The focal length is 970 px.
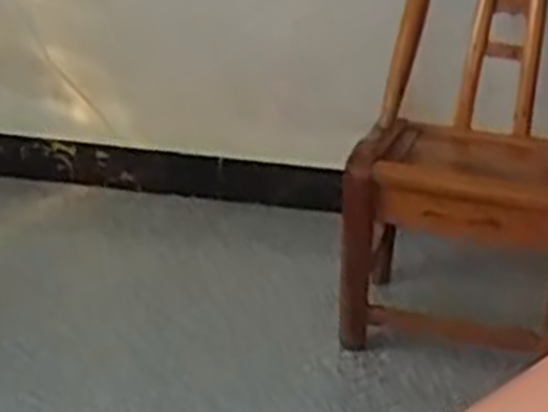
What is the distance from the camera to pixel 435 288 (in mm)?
1786

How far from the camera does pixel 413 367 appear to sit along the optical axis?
1518 mm

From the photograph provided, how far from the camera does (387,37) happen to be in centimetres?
254.9

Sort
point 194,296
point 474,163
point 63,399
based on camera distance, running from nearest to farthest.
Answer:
point 63,399 → point 474,163 → point 194,296

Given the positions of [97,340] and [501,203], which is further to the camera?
[97,340]

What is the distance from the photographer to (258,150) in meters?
1.955

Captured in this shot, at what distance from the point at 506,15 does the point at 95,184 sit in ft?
2.989

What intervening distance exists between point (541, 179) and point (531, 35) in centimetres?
31.5

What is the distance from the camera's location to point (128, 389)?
4.737 ft

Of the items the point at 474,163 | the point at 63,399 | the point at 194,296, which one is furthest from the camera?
the point at 194,296

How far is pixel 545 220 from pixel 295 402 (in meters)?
0.461

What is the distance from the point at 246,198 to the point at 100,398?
743 millimetres

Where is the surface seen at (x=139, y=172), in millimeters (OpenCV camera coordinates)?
(-277, -70, 2031)

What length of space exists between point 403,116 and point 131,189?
0.662 m

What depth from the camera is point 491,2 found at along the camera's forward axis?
5.541 ft

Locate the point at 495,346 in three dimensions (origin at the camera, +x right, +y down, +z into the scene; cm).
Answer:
(35.4, 22.4, 152.7)

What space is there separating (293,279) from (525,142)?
0.489m

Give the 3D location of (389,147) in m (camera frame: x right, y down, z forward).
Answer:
(0.185, -0.094, 1.547)

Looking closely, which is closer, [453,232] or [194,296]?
[453,232]

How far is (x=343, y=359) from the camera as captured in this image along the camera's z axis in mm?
1516

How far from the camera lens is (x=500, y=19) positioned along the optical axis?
168.8cm

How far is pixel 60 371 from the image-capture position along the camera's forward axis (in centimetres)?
147.4

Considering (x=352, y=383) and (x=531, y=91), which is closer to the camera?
(x=352, y=383)
